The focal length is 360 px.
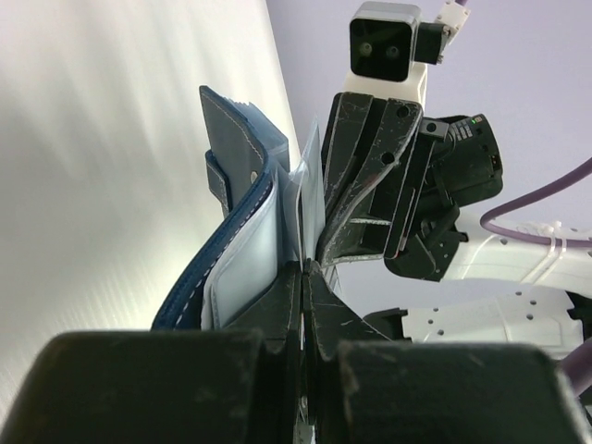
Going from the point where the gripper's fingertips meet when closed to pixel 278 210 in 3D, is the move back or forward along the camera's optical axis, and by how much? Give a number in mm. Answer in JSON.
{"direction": "back", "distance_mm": 21}

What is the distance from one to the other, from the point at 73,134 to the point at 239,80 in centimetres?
27.8

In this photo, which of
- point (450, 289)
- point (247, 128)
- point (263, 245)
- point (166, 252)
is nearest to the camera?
point (263, 245)

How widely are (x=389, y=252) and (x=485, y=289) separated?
0.656 metres

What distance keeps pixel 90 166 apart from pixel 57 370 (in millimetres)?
207

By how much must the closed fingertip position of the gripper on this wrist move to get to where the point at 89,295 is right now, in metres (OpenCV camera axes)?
(-0.116, 0.020, 0.045)

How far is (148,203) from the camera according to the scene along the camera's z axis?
0.826 feet

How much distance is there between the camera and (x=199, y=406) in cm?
3.0

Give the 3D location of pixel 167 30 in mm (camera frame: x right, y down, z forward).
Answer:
(-114, -165, 307)

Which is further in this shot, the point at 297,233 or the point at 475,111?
the point at 475,111

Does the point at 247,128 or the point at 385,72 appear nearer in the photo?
the point at 247,128

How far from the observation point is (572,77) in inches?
24.18

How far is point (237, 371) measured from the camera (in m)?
0.033

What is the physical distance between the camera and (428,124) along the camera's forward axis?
0.238 m

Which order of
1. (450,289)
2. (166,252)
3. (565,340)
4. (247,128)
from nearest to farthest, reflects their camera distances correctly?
1. (247,128)
2. (166,252)
3. (565,340)
4. (450,289)

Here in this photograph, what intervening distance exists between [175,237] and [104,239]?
2.70 inches

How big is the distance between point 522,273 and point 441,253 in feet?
0.297

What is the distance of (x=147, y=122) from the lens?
0.263 m

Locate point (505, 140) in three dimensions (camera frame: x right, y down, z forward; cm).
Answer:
(37.9, -15.3, 66.3)

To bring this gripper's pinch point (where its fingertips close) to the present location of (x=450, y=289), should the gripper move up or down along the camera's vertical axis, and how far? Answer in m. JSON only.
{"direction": "down", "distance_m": 0.128}

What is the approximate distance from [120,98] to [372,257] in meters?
0.197

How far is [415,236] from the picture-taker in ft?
1.064

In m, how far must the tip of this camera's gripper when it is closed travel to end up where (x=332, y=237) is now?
0.037

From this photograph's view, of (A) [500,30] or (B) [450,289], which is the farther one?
(B) [450,289]

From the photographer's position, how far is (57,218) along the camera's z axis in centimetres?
18.3

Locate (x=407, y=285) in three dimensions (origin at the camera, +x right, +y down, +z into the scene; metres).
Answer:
(0.242, 0.142, 0.818)

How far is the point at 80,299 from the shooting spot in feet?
0.618
